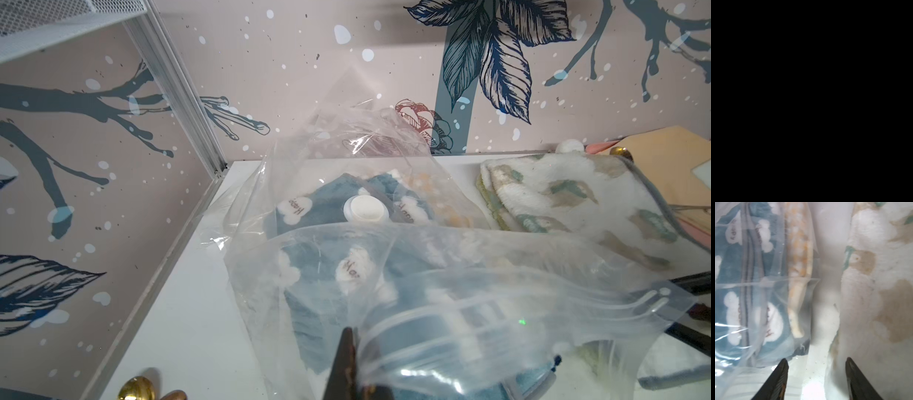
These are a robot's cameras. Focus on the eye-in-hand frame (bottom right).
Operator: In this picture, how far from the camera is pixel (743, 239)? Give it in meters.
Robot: It's 0.214 meters away.
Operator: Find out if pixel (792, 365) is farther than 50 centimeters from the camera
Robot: no
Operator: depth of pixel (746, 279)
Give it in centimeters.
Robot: It's about 18.8 centimeters away.
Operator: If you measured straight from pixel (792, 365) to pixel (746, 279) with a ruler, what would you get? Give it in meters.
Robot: My estimate is 0.178 meters.
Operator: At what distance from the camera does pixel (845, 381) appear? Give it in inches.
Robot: About 4.3 inches.
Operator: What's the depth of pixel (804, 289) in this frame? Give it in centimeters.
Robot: Maybe 19.6 centimeters.
